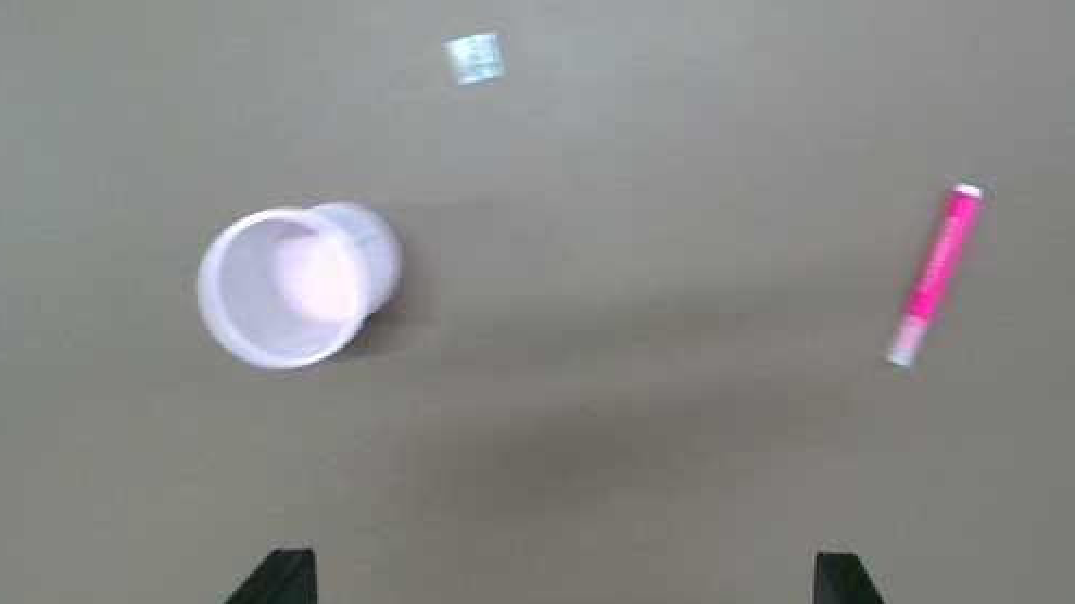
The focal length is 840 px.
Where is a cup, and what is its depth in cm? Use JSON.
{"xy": [294, 277], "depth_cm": 56.0}
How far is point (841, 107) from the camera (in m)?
0.568
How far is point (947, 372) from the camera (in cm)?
59.5
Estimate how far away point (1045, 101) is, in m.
0.573
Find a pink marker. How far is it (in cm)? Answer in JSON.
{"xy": [965, 200], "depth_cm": 57.5}
